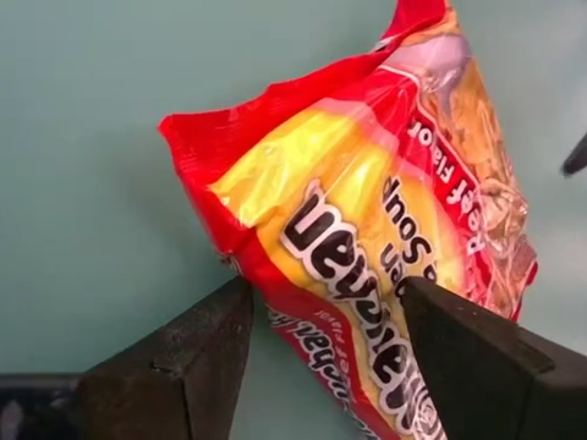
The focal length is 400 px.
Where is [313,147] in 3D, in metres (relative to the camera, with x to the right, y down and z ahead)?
(0.004, -0.015, 0.081)

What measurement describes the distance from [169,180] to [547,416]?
0.301 feet

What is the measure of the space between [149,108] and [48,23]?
0.027 m

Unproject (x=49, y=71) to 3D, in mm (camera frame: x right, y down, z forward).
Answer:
(-54, -33, 88)

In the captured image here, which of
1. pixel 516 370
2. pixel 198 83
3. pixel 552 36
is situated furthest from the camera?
pixel 552 36

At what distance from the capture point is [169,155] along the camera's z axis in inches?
4.08

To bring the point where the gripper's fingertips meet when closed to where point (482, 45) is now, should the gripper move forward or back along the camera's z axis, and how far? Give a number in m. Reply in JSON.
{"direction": "forward", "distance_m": 0.100}

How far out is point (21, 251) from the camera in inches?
3.27

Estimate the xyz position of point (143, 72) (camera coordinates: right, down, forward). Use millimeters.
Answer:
(-38, -37, 101)

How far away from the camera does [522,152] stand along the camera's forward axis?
0.234 m

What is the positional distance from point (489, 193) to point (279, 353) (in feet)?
0.268

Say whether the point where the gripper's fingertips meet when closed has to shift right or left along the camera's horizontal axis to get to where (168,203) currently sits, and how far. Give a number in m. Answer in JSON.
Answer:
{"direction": "left", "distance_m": 0.043}

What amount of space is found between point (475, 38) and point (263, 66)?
0.456 ft

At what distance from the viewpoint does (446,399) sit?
8.2cm

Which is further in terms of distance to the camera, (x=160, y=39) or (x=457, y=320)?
(x=160, y=39)

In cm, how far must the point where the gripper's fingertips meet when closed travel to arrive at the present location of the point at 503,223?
6.3

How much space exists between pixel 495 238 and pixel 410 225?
0.044m

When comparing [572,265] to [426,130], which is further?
[572,265]

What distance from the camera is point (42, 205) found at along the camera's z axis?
0.281 ft

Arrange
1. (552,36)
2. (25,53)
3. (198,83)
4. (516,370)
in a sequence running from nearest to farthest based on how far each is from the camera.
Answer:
(516,370) < (25,53) < (198,83) < (552,36)

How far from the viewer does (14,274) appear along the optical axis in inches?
3.23

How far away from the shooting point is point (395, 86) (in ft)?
0.304

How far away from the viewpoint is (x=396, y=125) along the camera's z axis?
93 mm

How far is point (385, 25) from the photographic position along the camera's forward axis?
16.1cm

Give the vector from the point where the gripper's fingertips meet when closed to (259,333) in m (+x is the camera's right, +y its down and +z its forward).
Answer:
(-0.020, 0.014, 0.010)

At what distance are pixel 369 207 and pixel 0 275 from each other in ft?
0.259

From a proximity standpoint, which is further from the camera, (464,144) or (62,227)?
(464,144)
